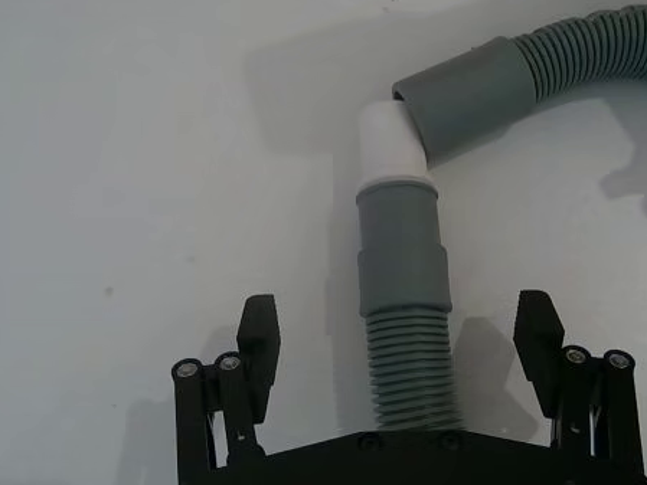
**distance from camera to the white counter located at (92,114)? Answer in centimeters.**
around 16.2 cm

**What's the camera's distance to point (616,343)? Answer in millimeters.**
around 141 mm

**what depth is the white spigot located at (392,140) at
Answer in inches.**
around 5.6 in

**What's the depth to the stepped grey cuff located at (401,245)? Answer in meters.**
around 0.127 m

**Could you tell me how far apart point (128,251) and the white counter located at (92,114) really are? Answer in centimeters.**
around 4.3 cm

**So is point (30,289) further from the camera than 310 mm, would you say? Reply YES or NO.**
NO

